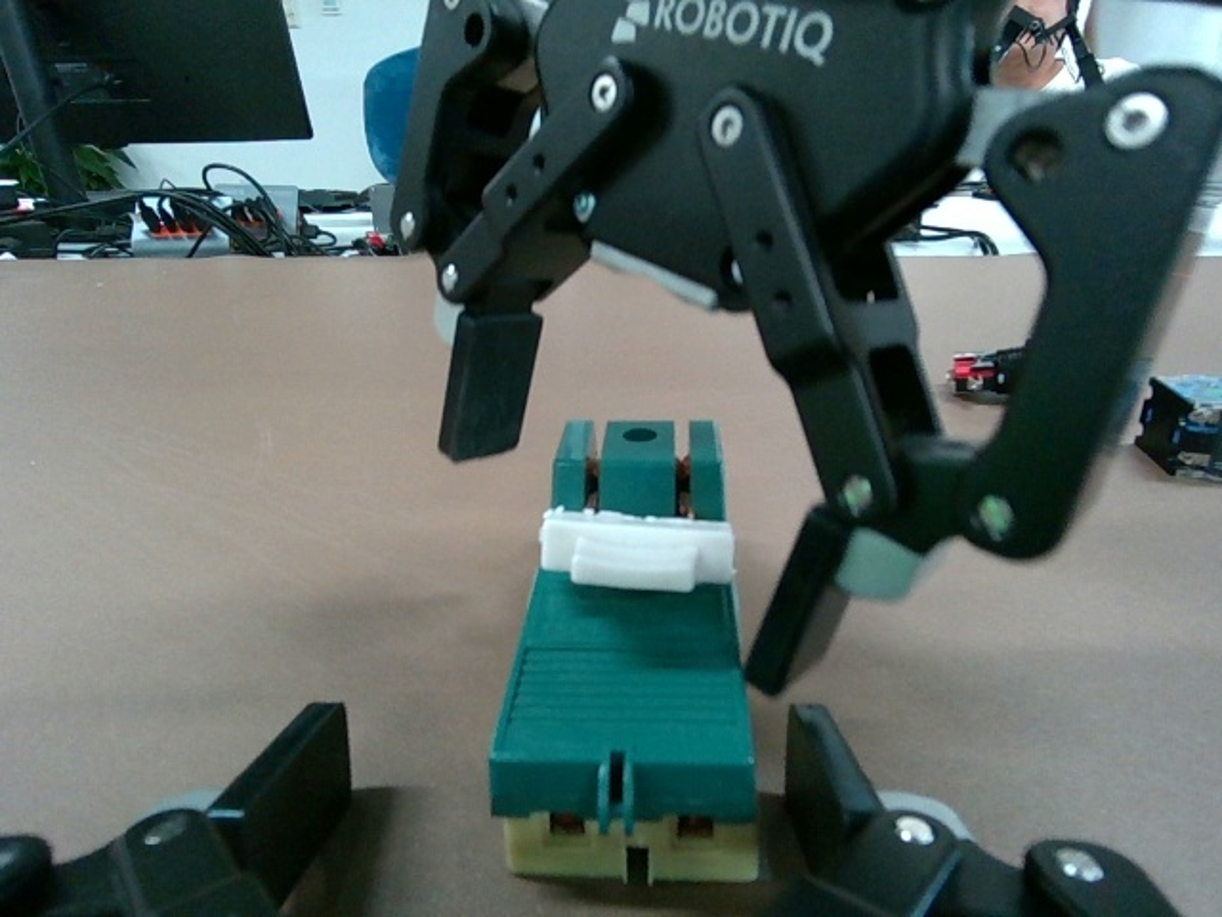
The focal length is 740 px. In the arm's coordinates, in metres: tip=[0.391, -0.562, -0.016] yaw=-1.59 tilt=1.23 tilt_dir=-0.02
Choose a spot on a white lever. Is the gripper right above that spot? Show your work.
White lever: pixel (640, 547)
Where the gripper would land: (570, 746)
Offset right in the image ≈ 0.015 m
Offset up in the image ≈ -0.003 m
Image right, in the arm's axes = (cos(yaw), sin(yaw)) = (cos(-1.59), sin(-1.59)) = (-0.019, -1.000)
Image up, in the arm's axes = (-sin(yaw), cos(yaw)) = (1.000, -0.019)
Move = offset right × image right + offset up × image up = 0.015 × (-0.019, -1.000) + (-0.003) × (1.000, -0.019) = (-0.003, -0.015) m
Goal = tip + move = (0.391, -0.562) + (-0.003, -0.015) = (0.388, -0.577) m
Distance to move = √((-0.003)² + (-0.015)²) = 0.015 m
Lined up (within 0.02 m)? 0.015 < 0.02, so yes
